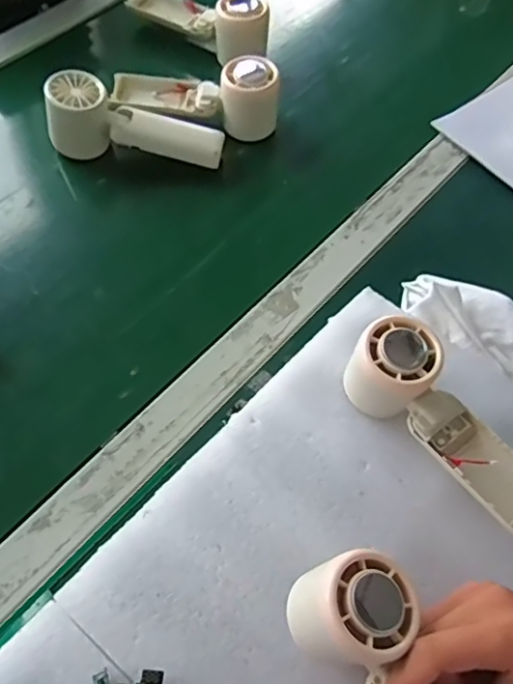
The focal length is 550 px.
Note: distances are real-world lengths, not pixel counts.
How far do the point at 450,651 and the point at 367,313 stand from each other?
0.857 feet

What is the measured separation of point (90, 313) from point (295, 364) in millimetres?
175

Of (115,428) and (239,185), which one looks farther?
(239,185)

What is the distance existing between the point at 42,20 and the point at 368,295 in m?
0.511

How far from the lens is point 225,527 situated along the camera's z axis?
13.27 inches

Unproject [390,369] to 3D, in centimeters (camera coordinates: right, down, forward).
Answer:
(8.6, 1.9, 35.8)

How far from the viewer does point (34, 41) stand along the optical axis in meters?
0.665

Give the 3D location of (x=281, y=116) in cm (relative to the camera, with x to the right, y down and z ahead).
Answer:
(2.6, -23.9, 62.9)

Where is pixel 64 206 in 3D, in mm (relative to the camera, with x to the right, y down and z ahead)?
(-178, -123, 521)

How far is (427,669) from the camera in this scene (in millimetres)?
251

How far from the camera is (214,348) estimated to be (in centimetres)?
45.0

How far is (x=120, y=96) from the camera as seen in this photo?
0.589 m

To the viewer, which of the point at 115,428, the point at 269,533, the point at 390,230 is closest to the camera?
the point at 269,533

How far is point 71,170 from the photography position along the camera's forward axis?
55.4cm

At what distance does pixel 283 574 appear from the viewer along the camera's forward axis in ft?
1.065

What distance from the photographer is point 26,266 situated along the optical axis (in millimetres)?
482

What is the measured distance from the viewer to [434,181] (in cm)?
57.6

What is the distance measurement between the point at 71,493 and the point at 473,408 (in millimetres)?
306

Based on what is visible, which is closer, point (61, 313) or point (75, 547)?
point (75, 547)

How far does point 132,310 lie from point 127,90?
26.3 centimetres

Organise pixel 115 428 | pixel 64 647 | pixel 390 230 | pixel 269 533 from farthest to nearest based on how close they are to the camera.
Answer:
pixel 390 230
pixel 115 428
pixel 269 533
pixel 64 647

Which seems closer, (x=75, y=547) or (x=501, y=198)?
(x=75, y=547)

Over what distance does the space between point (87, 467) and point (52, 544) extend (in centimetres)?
5.9
